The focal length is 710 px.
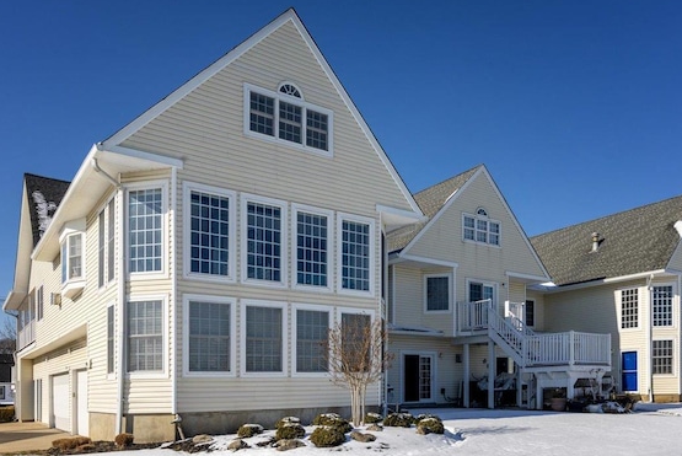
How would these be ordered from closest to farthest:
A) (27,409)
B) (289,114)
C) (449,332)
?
(289,114) → (449,332) → (27,409)

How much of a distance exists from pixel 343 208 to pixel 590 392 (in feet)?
39.2

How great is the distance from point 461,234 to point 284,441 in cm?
1551

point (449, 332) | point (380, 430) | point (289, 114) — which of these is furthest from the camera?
point (449, 332)

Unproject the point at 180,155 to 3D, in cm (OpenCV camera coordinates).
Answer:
(-376, -169, 1667)

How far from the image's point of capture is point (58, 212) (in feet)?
65.9

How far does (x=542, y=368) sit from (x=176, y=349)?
13.8 meters

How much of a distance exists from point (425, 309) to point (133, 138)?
15.1m

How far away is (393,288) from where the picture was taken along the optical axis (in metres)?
27.0

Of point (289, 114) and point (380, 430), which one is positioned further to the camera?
point (289, 114)

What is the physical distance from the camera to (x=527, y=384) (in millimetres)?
25855

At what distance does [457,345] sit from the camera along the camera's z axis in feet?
93.6

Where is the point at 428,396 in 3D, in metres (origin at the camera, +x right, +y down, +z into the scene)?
(3.37, 6.50, 27.51)

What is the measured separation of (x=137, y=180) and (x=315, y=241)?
16.0ft

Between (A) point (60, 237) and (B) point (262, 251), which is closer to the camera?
(B) point (262, 251)

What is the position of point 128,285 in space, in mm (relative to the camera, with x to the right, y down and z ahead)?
(-4880, 1325, 16398)

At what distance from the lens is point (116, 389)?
1632 cm

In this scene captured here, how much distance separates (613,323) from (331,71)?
66.3 ft

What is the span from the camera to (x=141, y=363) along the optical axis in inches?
639

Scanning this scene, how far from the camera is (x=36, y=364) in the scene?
108 feet

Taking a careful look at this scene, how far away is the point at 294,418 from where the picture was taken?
16.7 metres

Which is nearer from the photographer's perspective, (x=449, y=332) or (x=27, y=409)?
(x=449, y=332)

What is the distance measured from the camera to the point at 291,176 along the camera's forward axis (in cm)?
1854
